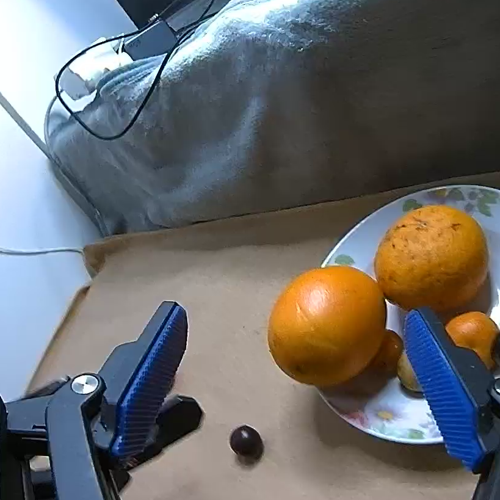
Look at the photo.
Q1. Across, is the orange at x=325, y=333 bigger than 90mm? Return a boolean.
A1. False

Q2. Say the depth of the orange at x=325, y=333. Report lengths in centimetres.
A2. 17.6

